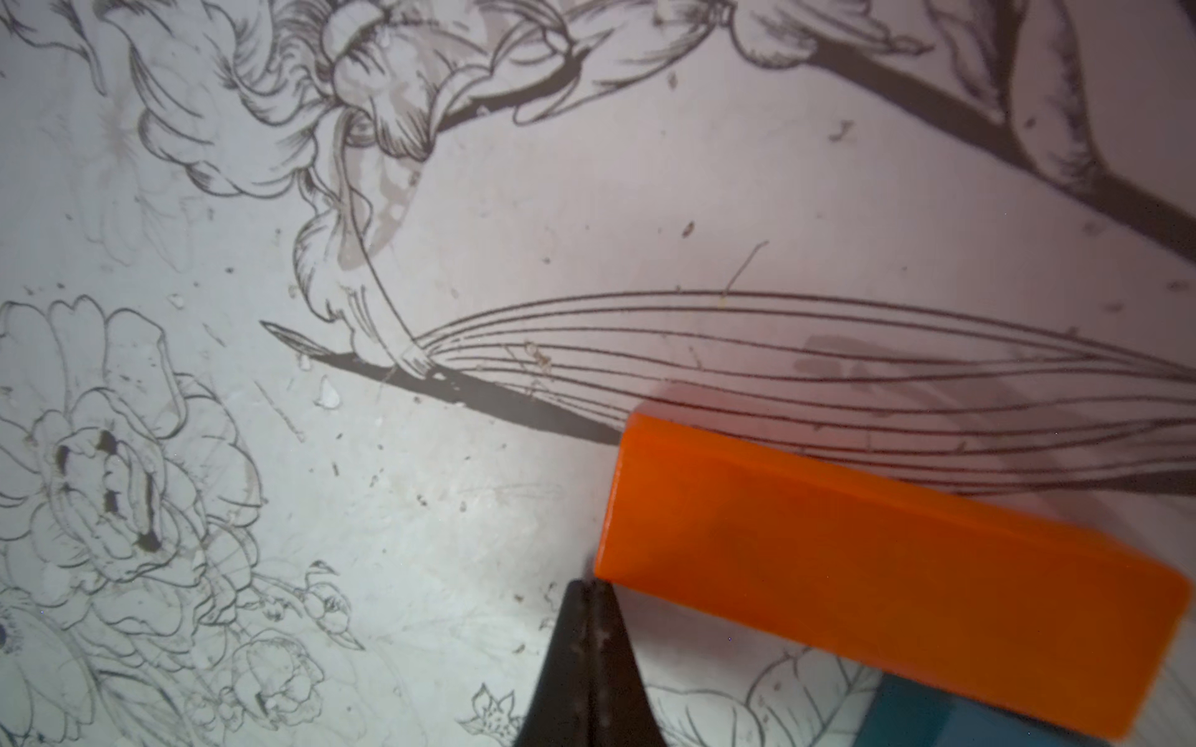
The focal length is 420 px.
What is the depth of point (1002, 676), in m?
0.07
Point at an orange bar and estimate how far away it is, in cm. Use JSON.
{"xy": [873, 581], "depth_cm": 7.3}
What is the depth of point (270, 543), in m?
0.11
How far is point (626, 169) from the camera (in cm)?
8.5
